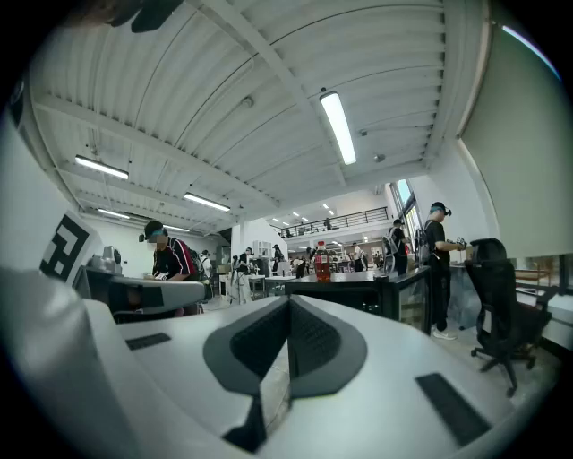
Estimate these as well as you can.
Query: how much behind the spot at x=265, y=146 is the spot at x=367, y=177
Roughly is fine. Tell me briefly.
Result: 0.7 metres, approximately.
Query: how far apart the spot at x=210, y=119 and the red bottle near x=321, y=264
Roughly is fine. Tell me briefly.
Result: Just about 2.1 metres.
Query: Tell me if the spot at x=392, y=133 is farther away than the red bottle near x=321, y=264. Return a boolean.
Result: True
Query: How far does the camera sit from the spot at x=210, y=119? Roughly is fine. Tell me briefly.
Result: 1.3 metres.
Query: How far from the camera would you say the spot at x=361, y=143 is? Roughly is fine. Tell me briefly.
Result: It's 1.9 metres away.
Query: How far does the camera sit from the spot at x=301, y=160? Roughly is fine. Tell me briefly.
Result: The camera is 2.3 metres from the spot at x=301, y=160.
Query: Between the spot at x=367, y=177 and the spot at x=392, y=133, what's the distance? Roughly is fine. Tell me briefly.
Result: It comes to 1.1 metres.
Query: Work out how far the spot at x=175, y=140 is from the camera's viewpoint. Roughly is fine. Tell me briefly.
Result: 1.5 metres, roughly.
